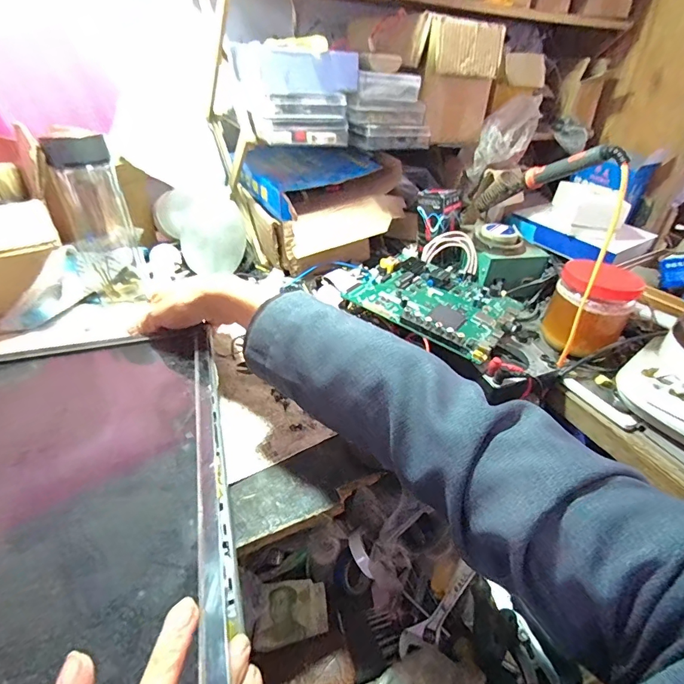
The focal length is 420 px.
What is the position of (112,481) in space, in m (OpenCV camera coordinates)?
(-0.180, 0.111, 0.346)

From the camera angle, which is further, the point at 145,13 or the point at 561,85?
the point at 561,85

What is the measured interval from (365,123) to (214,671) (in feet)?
1.91

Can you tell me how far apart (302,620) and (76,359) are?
0.37 metres

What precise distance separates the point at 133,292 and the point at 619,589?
0.64m

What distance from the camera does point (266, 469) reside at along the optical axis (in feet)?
1.34

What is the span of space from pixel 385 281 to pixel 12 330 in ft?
1.56

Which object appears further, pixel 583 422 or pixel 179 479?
pixel 583 422

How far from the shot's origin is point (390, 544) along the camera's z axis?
0.49 m

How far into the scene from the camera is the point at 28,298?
0.55 meters

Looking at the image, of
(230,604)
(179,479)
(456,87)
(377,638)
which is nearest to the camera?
(230,604)

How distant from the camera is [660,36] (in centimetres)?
74.0

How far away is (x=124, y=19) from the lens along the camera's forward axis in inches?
26.90

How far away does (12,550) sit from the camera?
0.30 metres

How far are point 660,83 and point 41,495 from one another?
3.634ft

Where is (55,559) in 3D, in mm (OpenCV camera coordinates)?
(-193, 148, 298)

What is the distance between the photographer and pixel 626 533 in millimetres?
207

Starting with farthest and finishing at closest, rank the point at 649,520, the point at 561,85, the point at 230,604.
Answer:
the point at 561,85, the point at 230,604, the point at 649,520

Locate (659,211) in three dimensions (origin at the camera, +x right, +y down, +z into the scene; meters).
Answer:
(0.673, -0.276, 0.847)

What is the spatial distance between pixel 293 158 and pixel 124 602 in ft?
2.09

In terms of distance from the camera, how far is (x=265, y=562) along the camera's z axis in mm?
462

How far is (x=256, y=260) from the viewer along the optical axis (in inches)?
27.44

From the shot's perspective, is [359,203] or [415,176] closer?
[359,203]
